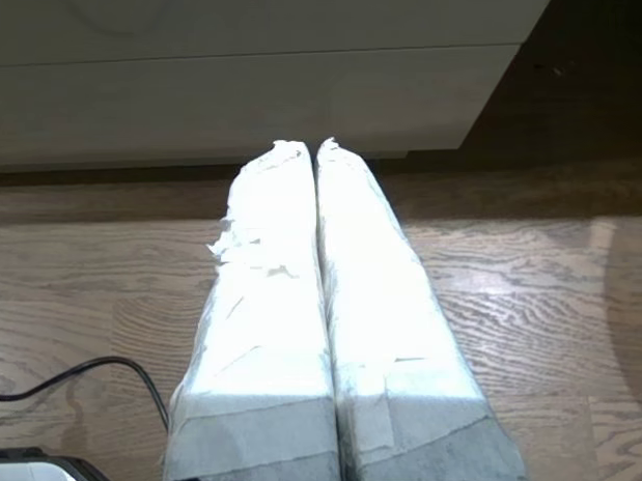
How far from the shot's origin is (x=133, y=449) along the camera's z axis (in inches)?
32.11

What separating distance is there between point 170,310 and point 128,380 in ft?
0.334

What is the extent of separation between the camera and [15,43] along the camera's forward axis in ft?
1.773

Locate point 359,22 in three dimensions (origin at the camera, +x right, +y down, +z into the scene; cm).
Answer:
(3.0, -17.7, 54.5)

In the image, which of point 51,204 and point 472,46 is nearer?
point 472,46

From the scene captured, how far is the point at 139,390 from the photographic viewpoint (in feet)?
2.736

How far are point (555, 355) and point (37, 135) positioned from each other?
66.9 centimetres

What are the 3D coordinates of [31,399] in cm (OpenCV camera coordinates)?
(-36.5, 20.0, 82.5)

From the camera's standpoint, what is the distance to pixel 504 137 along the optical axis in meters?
0.939

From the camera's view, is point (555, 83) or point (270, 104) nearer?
point (270, 104)

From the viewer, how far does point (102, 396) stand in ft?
2.726

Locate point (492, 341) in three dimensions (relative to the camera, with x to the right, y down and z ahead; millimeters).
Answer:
(207, 124, 866)

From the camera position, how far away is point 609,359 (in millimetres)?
868

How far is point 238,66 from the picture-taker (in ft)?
1.984

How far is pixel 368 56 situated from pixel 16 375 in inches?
23.34

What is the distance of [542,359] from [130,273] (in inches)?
20.90

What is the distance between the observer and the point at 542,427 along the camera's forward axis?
0.843 metres

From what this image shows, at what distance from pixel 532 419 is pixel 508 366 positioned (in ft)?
0.216

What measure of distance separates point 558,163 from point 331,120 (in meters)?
0.364

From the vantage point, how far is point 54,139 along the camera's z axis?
2.423 ft

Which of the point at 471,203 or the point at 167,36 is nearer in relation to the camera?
the point at 167,36
